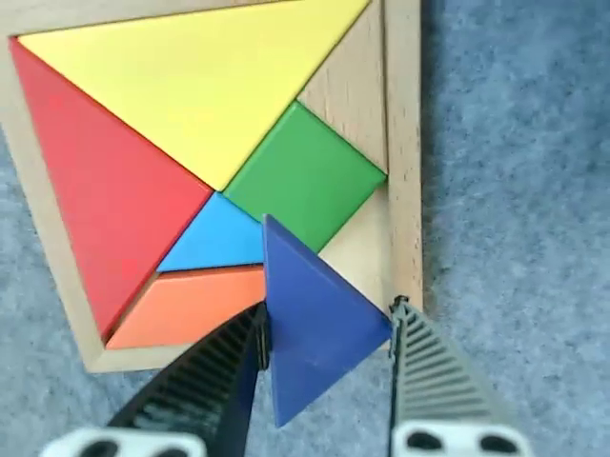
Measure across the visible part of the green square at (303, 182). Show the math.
Actual span ≈ 3.5 cm
Endpoints: (258, 146), (347, 219)
Span in pixels = √((347 - 258)² + (219 - 146)²) = 115 px
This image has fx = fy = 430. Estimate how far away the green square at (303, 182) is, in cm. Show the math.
Distance from the camera = focal length × actual span / span in pixels = 430 × 3.5 / 115 = 13.1 cm
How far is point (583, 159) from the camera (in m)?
0.134
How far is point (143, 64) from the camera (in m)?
0.116
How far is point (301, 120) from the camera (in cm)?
12.1
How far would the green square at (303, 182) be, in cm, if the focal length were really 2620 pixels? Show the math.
Distance from the camera = focal length × actual span / span in pixels = 2620 × 3.5 / 115 = 79.7 cm
